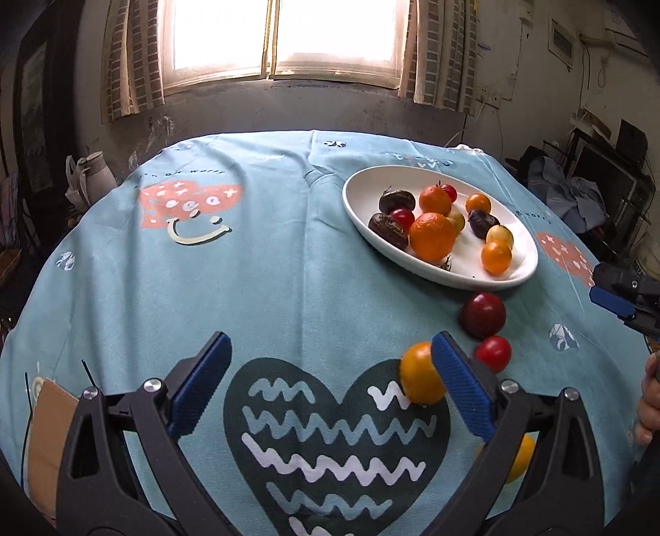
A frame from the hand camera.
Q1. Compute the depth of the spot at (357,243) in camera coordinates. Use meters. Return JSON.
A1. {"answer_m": 0.259}

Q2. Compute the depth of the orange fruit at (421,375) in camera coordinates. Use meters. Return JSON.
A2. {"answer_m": 0.131}

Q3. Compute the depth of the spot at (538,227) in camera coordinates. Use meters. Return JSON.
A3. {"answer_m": 0.322}

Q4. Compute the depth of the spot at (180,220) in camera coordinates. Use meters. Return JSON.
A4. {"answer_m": 0.253}

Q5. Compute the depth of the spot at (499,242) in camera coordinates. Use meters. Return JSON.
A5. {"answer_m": 0.226}

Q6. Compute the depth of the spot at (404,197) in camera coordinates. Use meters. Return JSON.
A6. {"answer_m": 0.269}

